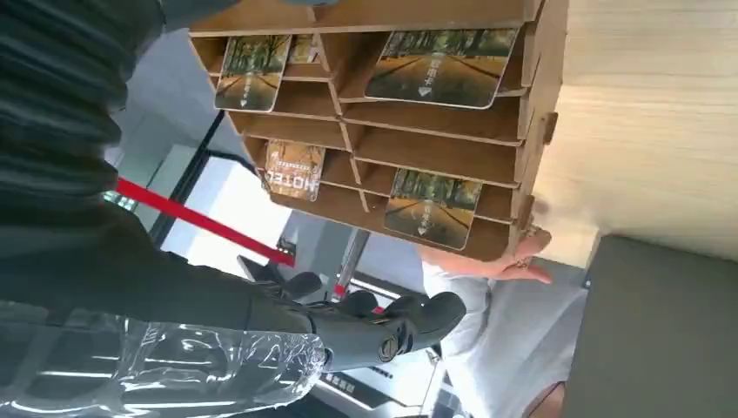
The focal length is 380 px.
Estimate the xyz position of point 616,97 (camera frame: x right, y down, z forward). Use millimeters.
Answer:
(170, -79, 257)

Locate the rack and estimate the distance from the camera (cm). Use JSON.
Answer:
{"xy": [452, 156], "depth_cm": 20.8}

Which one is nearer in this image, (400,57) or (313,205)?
(400,57)

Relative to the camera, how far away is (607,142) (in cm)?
30.4

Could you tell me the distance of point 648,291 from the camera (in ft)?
1.302

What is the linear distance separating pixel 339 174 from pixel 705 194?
0.309 m

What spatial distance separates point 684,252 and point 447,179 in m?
0.369

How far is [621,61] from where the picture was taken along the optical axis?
22.9cm

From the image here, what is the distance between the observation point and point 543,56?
0.166 m

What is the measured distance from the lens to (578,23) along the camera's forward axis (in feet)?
0.712

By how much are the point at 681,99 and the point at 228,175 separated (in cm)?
389.7

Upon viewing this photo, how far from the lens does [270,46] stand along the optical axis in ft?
0.730

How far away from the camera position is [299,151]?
10.89 inches

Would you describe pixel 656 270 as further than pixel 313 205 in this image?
Yes

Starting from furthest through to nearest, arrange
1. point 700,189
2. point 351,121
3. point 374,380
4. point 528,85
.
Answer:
point 374,380, point 700,189, point 351,121, point 528,85

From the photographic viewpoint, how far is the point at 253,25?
0.679 ft

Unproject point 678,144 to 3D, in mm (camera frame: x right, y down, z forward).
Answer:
(228, -50, 275)

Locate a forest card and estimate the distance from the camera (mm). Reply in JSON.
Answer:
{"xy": [440, 65], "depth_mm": 148}

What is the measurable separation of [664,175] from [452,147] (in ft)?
0.745
